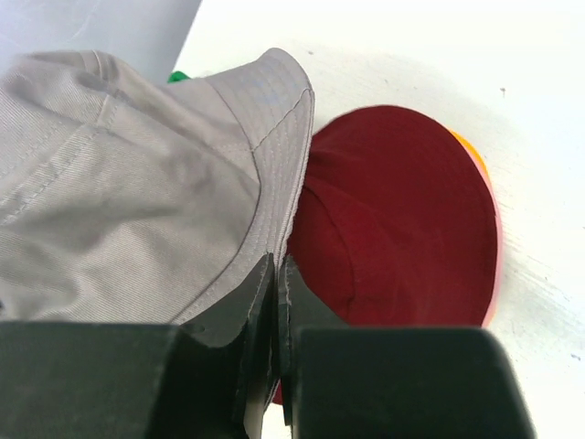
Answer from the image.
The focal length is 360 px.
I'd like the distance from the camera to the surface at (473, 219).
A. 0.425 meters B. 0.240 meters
B
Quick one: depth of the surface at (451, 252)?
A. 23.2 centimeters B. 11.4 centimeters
A
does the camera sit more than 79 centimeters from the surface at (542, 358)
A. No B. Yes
A
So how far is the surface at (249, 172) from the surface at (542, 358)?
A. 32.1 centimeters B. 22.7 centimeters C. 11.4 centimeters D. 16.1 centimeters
A
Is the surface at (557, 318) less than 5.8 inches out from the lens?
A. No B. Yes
A
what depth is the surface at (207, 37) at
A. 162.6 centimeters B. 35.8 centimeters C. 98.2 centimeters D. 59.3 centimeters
D
